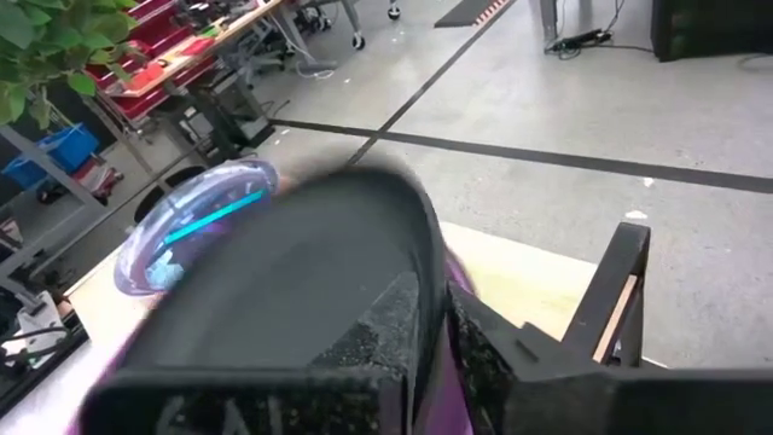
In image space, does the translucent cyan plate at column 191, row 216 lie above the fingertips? Yes
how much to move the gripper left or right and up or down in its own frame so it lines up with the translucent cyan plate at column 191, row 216 Left by 18.4 cm, then down by 6.2 cm
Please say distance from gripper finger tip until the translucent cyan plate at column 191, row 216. Approx. 29.6 cm
